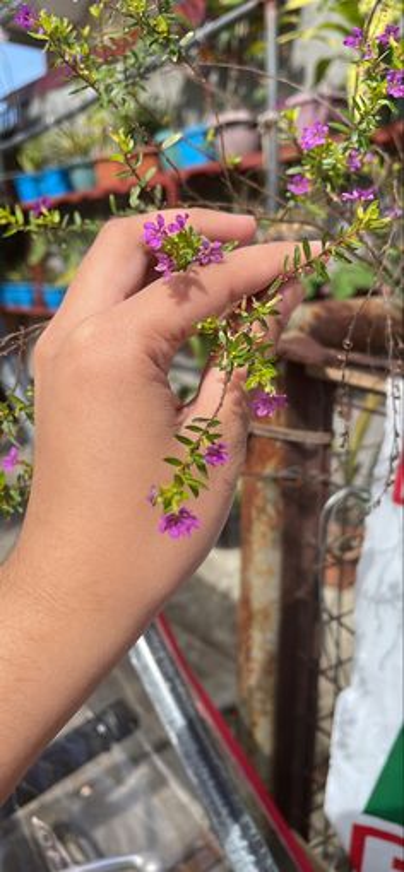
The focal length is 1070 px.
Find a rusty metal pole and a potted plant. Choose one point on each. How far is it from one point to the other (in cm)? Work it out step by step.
Rusty metal pole: at (302, 592), depth ~ 139.5 cm
Potted plant: at (40, 170), depth ~ 318.5 cm
Gap in the image plane ~ 116.9 cm
Depth gap = 318.5 - 139.5 = 179.0 cm
Distance = sqrt(gap in the image plane**2 + depth gap**2) = sqrt(116.9**2 + 179.0**2) = 213.8 cm
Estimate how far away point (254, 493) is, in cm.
137.4
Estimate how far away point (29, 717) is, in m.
0.915
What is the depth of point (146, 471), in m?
0.926
